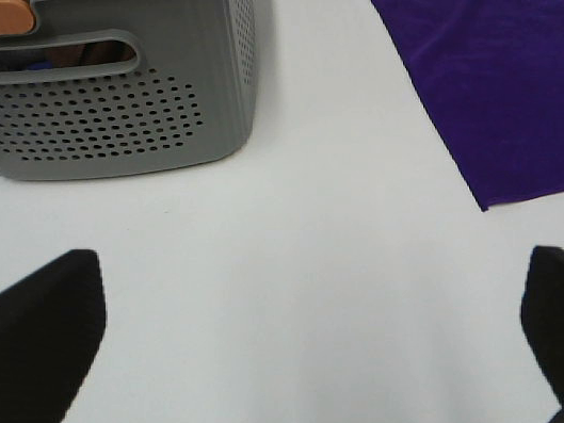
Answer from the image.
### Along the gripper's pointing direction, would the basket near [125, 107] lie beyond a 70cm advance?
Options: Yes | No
No

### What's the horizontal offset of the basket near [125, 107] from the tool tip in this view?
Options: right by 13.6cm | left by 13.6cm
left by 13.6cm

